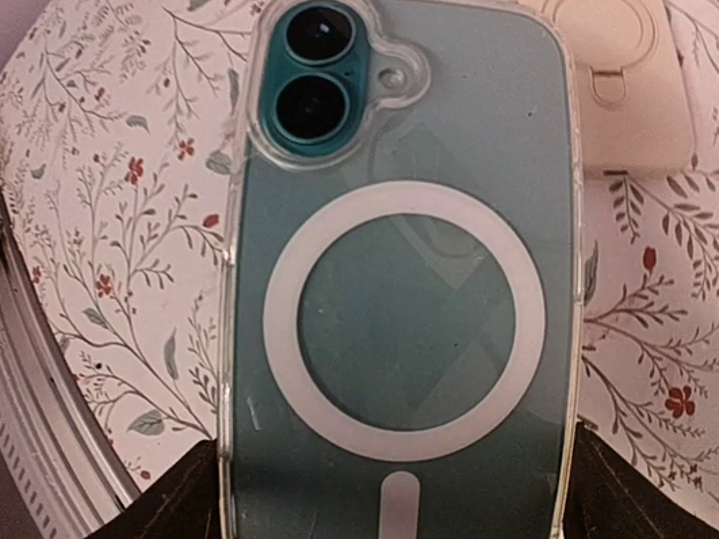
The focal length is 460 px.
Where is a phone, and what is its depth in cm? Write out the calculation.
Pixel: (401, 318)
Edges: (225, 268), (577, 278)
Size in pixels = √((577 - 225)² + (278 - 268)²) = 352 px
Real size ≈ 7.1 cm
Distance from the camera = focal length × real size / size in pixels = 460 × 7.1 / 352 = 9.3 cm
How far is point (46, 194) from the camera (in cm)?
29.9
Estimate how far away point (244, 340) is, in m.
0.084
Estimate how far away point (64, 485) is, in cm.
23.3
